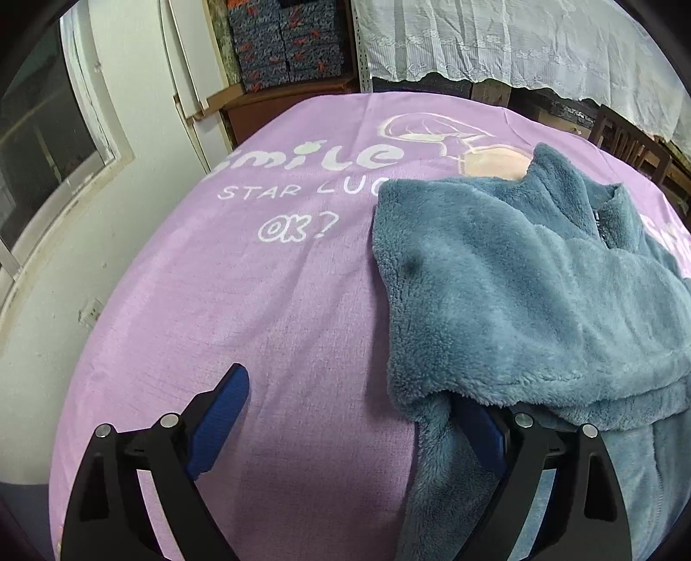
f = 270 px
Input: the spot at pixel x=560, y=376 vs the spot at pixel x=384, y=365, which is further away
Reply in plain English.
Output: The spot at pixel x=384, y=365 is further.
Input: Checking: how far is the spot at pixel x=373, y=450 from my camera right now (cm)? Reply in plain English.
Output: It's 10.1 centimeters away.
Input: Quick sanity check: the spot at pixel x=290, y=286 more than 6.9 centimeters out from the camera? Write 1 for yes and 0 for no.
Output: 1
Input: What's the depth of the spot at pixel x=545, y=443 in this frame (cm)? Reply in plain English.
Output: The camera is 5.5 centimeters from the spot at pixel x=545, y=443.
Input: Which is at less depth: the spot at pixel x=352, y=250 or the spot at pixel x=250, y=196? Reply in plain English.
Output: Should be the spot at pixel x=352, y=250.
Input: If you stretched a string from the spot at pixel x=384, y=365 straight to the spot at pixel x=250, y=196, how long would it be (cm)? Reply in plain English.
Output: They're about 19.5 centimeters apart.
